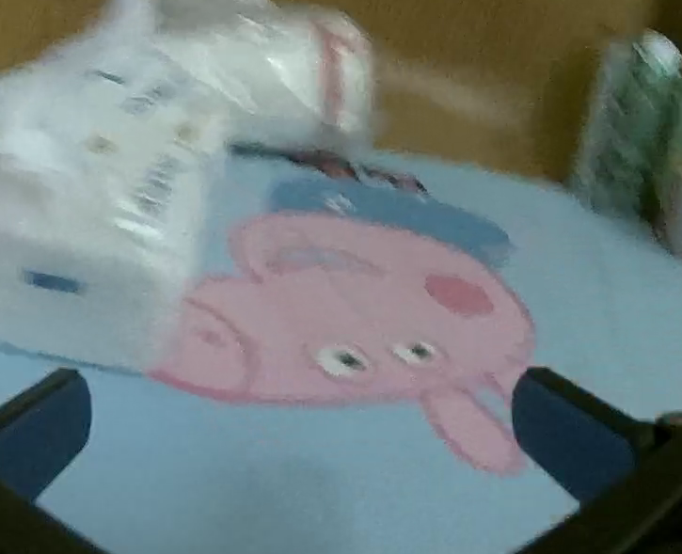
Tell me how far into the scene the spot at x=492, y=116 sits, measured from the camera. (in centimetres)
50.8
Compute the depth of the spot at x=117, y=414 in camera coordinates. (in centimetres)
18.7
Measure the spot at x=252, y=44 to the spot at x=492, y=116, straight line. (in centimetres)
22.0
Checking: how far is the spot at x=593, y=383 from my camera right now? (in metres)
0.257
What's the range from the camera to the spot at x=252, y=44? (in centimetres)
35.8
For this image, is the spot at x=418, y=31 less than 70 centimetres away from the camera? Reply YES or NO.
YES.
